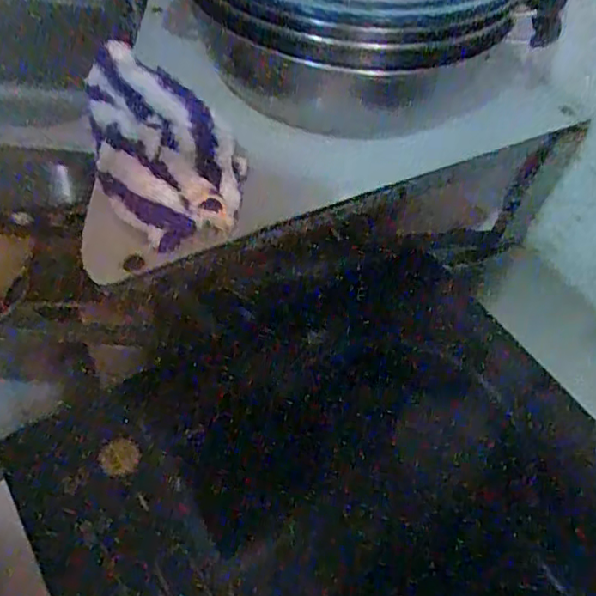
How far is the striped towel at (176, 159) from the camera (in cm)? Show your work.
Edges: (85, 79), (233, 226)
Actual size ≈ 15.2 cm
Apparent size = sqrt((233 - 85)^2 + (226 - 79)^2) = 209 px
Focal length ≈ 610 px
Distance = focal length * actual size / apparent size = 610 * 15.2 / 209 = 44.4 cm
